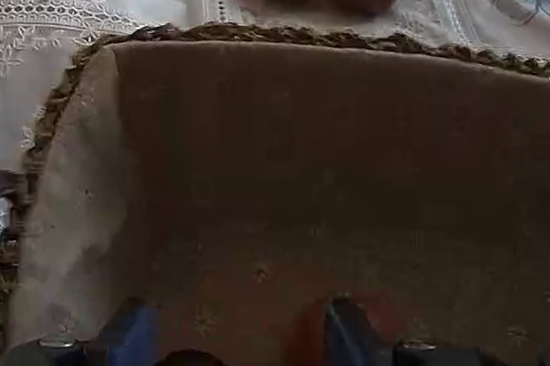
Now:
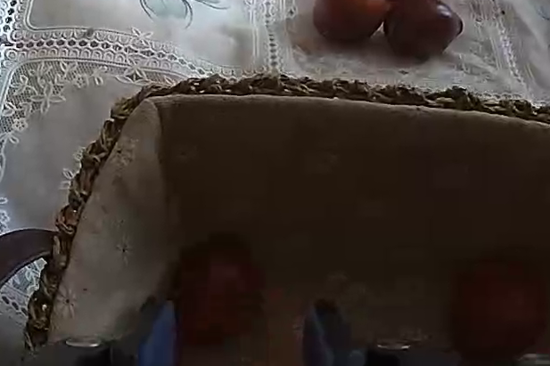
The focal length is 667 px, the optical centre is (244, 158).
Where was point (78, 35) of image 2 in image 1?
[35, 1]
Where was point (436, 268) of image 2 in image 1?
[386, 212]
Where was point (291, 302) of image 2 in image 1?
[247, 249]
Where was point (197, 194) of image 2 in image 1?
[152, 142]
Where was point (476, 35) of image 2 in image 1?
out of view
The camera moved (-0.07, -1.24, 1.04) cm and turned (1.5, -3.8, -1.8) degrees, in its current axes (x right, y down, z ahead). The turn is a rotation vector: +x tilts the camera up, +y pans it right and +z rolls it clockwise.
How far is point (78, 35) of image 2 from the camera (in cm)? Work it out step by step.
In image 1: (35, 1)
Lens distortion: too large to triangulate
Depth by eye ≈ 29.1 cm
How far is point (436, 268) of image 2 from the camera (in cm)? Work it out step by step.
In image 1: (386, 212)
Lens distortion: too large to triangulate
Depth by eye ≈ 25.5 cm
